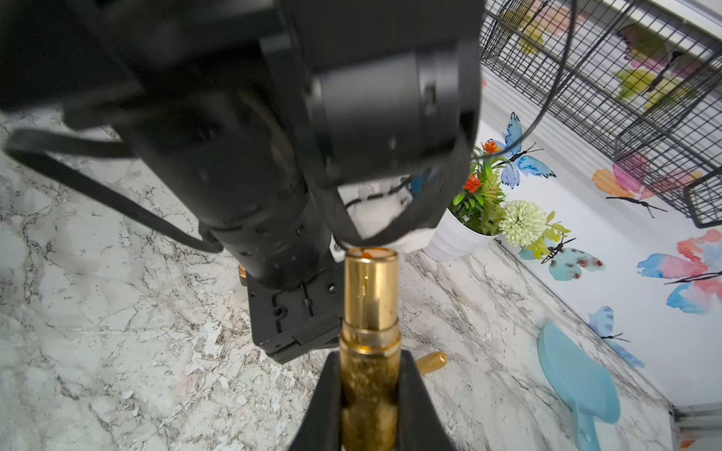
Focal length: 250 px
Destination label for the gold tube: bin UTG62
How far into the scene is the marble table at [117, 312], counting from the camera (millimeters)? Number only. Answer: 279
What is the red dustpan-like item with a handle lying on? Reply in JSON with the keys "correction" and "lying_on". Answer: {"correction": "The dustpan-like item is light blue, not red.", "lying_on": "marble-patterned surface"}
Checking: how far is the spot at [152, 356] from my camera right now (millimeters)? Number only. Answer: 269
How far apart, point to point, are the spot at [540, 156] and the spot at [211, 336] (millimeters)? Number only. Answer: 614
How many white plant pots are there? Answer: There is one white plant pot.
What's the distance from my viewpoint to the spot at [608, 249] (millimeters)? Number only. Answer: 481
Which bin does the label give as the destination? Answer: The label gives bin UTG62 as the destination.
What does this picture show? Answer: A shiny gold tube is held up close to the camera above a marble-patterned surface, with dark robotic equipment, a potted plant, a blue dustpan-like item and butterfly decorations on a white wall behind it.
